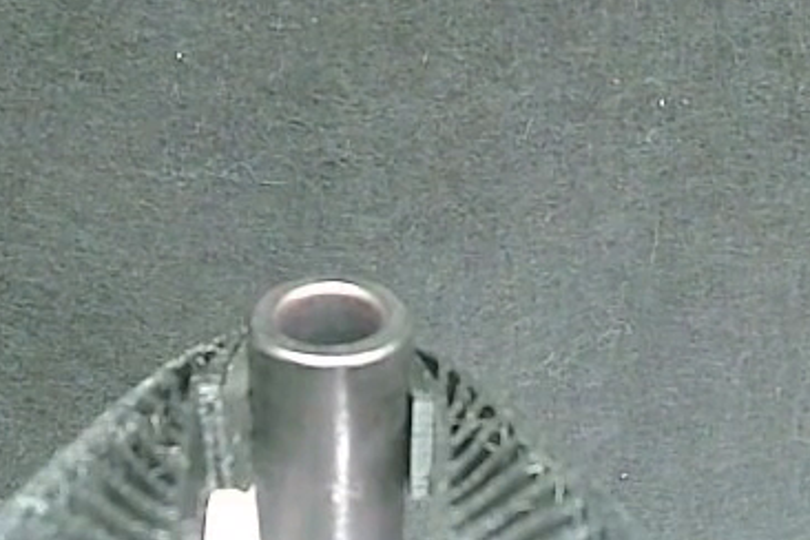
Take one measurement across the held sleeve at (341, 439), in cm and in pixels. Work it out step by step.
True span ≈ 1.9 cm
Edges: (253, 444), (410, 436)
Span in the image = √((410 - 253)² + (444 - 436)²) = 157 px
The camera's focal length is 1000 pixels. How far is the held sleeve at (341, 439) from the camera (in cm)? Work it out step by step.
Distance from the camera = focal length × true span / span in the image = 1000 × 1.9 / 157 = 12.1 cm
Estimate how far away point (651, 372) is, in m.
0.247
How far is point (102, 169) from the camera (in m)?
0.227
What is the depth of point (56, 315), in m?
0.234
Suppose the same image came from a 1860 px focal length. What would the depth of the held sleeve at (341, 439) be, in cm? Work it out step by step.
Distance from the camera = focal length × true span / span in the image = 1860 × 1.9 / 157 = 22.5 cm
